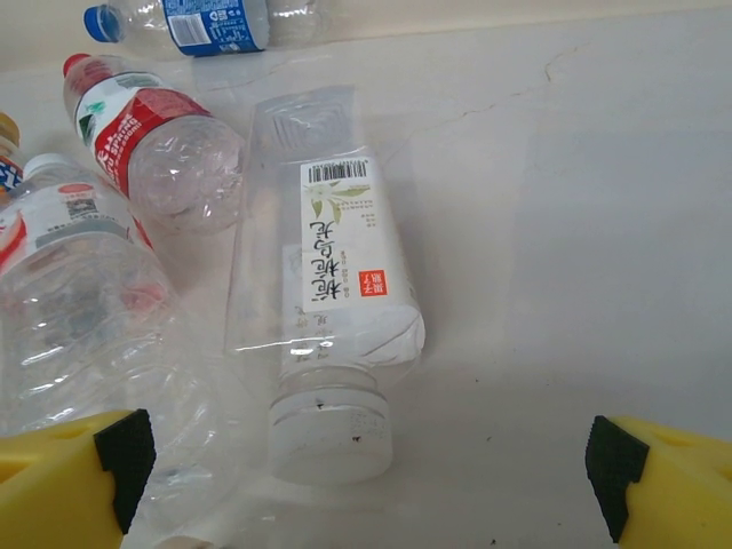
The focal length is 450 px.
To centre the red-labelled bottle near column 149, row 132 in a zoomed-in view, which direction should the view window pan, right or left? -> left
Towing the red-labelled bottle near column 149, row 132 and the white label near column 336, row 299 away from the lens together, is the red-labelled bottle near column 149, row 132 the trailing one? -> no
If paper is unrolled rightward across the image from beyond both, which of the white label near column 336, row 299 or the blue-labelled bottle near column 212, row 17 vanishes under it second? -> the white label
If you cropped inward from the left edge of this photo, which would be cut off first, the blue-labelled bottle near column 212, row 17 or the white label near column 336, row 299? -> the blue-labelled bottle
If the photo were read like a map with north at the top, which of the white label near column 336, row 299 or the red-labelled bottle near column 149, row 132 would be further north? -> the red-labelled bottle
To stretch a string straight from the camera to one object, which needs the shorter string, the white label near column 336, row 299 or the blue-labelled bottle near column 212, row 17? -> the white label
